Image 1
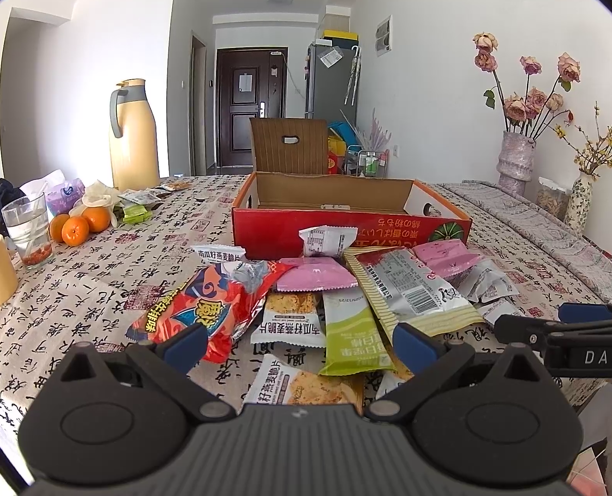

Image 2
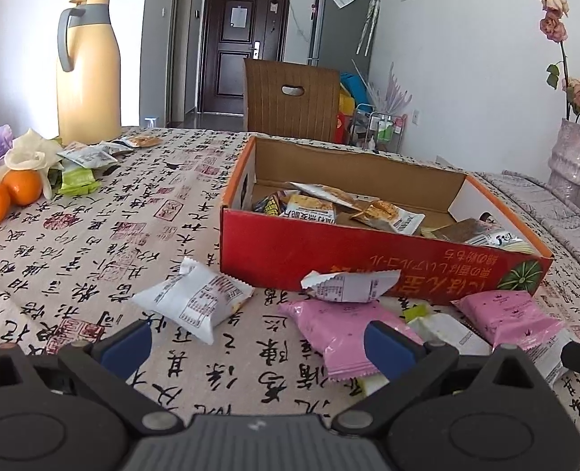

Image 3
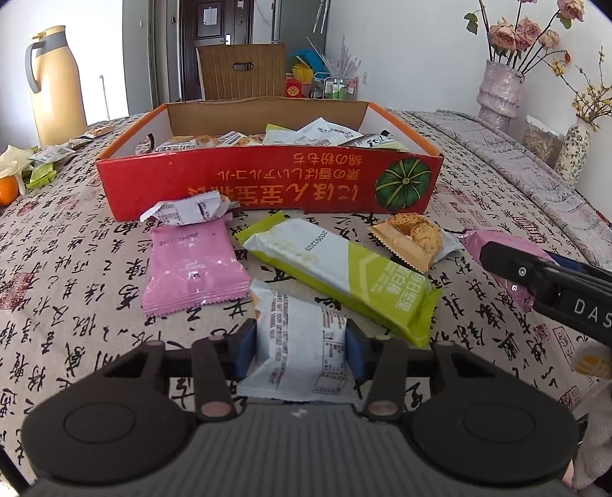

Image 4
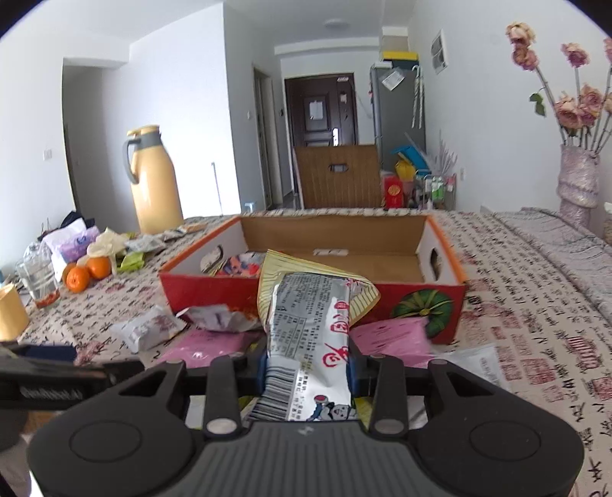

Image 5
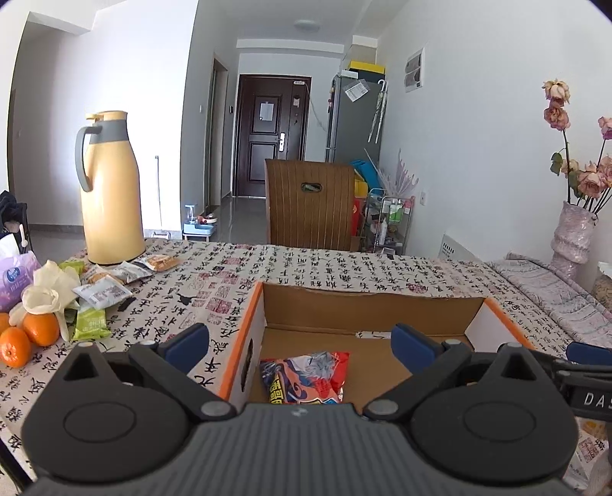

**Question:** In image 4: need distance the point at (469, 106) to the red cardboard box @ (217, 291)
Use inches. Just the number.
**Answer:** 73.3

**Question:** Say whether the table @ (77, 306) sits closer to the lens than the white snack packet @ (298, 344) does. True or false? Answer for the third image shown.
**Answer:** False

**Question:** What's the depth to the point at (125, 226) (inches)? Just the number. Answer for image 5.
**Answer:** 19.5

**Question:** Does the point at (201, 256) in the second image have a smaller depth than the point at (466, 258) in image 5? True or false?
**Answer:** True

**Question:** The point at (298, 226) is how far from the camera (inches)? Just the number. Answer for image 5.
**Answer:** 45.9

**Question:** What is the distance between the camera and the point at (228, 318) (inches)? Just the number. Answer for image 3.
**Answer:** 6.9

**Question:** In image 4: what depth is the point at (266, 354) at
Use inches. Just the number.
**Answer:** 4.5

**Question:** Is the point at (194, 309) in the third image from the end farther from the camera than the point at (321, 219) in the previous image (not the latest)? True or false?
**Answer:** False

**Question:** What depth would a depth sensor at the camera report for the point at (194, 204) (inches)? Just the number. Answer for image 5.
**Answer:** 118.1

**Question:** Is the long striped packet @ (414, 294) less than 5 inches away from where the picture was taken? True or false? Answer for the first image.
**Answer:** False

